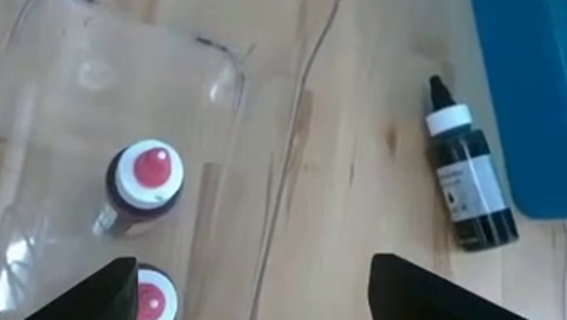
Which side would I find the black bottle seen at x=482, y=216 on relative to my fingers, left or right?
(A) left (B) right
B
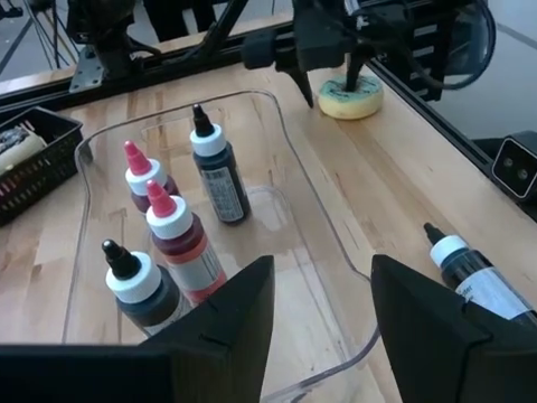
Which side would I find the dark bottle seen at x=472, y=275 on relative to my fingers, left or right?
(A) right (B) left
A
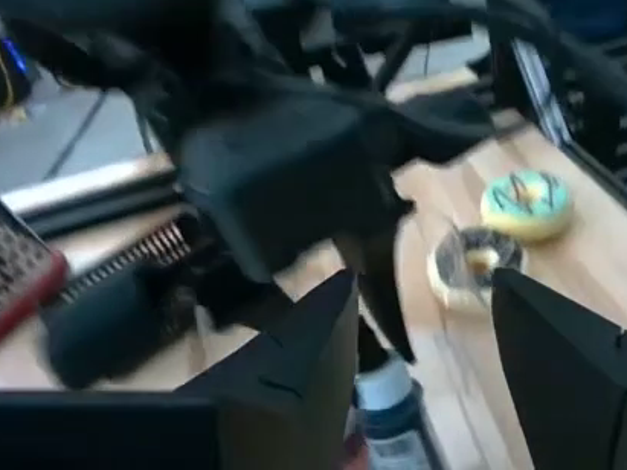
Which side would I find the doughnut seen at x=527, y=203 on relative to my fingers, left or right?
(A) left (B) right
B
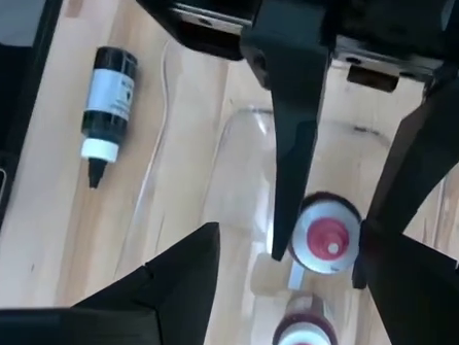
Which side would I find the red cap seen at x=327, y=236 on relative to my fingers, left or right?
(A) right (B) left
A
